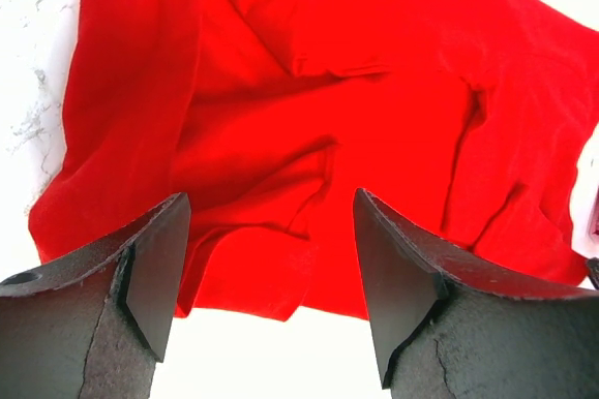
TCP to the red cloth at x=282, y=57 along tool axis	110 mm
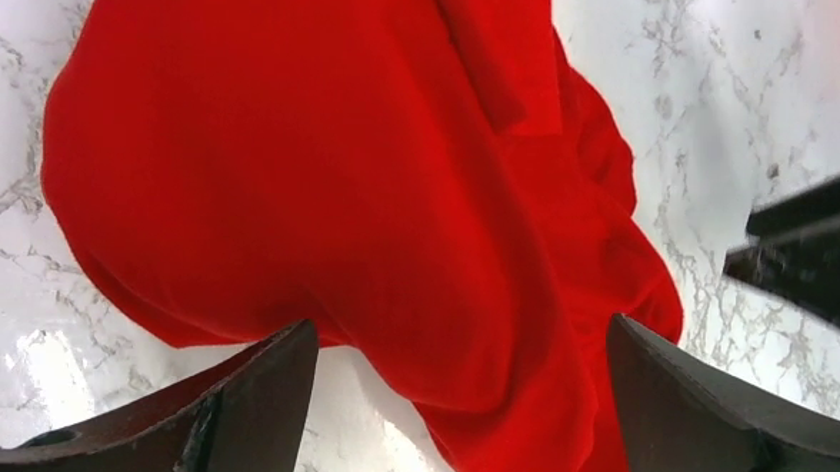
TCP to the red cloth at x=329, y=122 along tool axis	47 mm
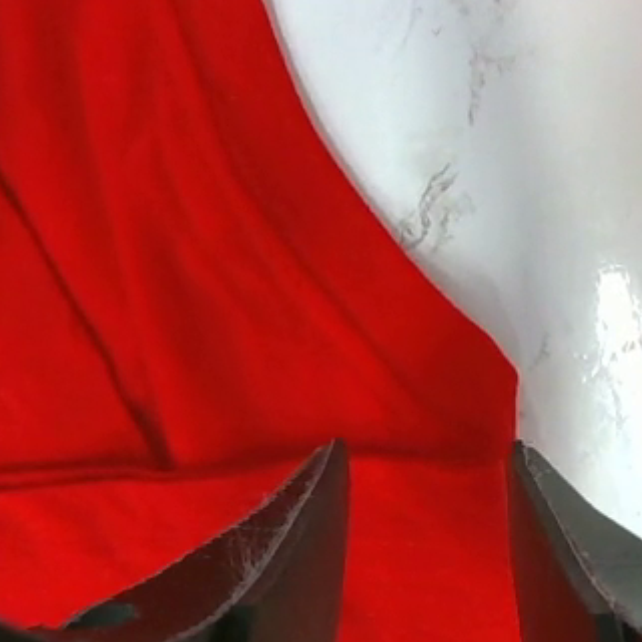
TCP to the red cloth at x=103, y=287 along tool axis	46 mm
